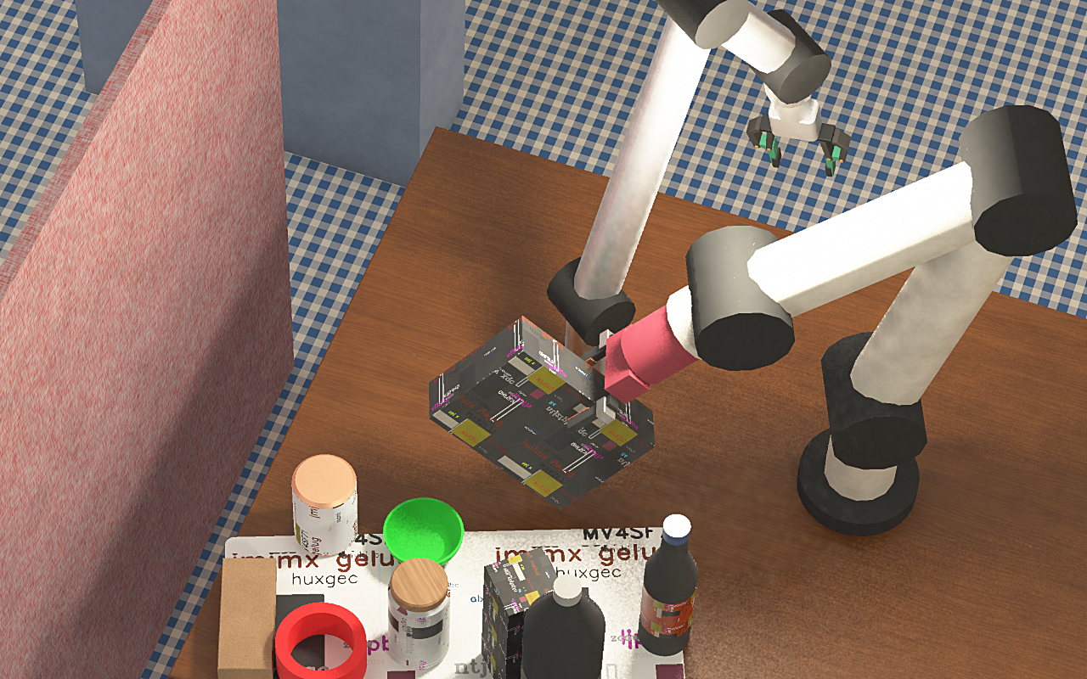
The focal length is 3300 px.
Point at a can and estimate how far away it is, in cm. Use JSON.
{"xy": [324, 504], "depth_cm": 375.5}
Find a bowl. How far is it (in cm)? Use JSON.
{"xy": [424, 530], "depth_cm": 386.3}
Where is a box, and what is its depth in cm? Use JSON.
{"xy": [247, 619], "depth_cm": 375.2}
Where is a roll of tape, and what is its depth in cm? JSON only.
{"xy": [317, 625], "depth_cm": 376.4}
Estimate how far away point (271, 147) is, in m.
4.339
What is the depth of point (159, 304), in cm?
405.8
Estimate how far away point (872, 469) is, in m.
3.821
